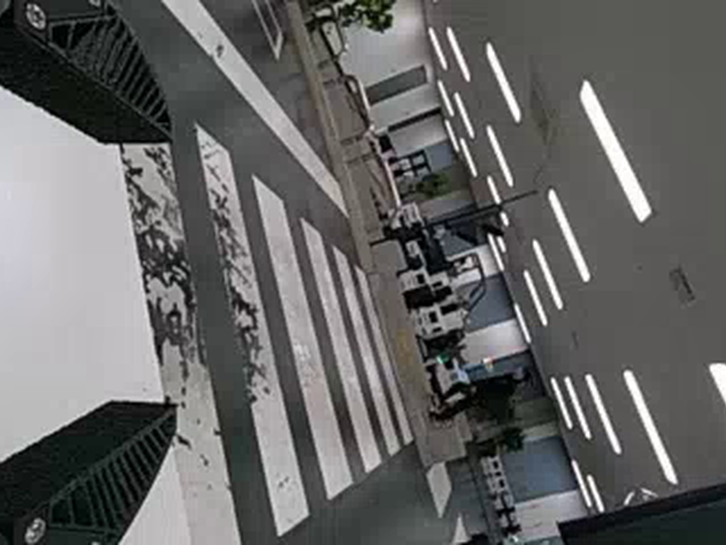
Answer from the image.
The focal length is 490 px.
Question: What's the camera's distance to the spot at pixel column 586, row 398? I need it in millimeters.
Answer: ~8793 mm

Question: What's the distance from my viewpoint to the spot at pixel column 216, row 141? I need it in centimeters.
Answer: ~309.9 cm

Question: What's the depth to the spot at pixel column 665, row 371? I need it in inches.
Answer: ~182.1 in

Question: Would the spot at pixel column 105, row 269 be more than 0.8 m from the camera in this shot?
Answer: nope

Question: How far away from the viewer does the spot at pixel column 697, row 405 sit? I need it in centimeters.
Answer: ~413.8 cm

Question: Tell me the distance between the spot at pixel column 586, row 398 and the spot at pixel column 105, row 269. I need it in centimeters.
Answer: ~954.4 cm

